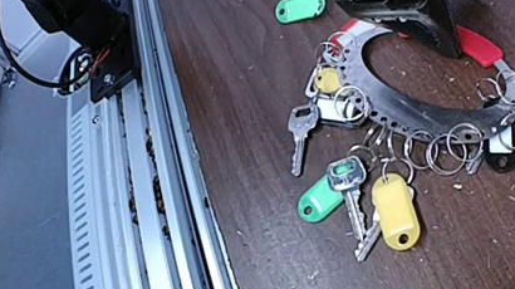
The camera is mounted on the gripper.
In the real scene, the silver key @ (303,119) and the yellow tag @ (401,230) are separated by 11.1 centimeters, point to point.
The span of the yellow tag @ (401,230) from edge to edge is 2.1 centimeters.
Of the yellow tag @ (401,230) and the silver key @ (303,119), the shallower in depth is the yellow tag.
